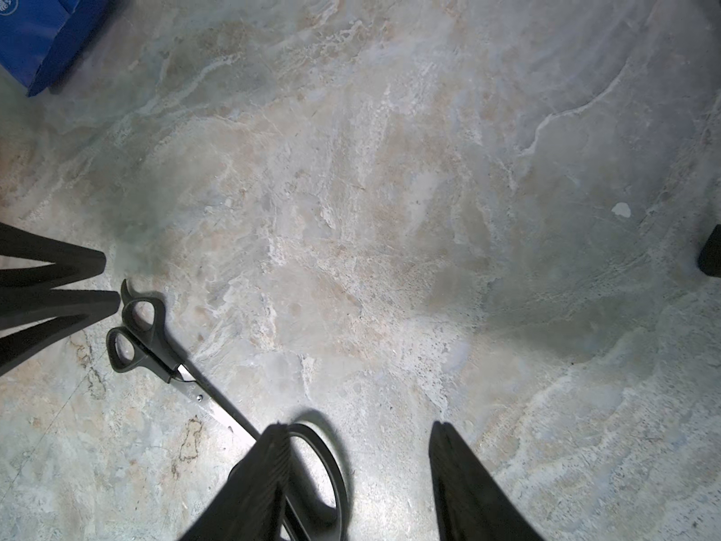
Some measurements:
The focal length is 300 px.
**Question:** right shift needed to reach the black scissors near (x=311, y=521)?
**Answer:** no

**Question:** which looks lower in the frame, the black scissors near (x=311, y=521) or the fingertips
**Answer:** the black scissors near (x=311, y=521)

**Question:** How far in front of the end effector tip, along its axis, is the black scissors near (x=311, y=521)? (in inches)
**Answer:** about 1.3 inches

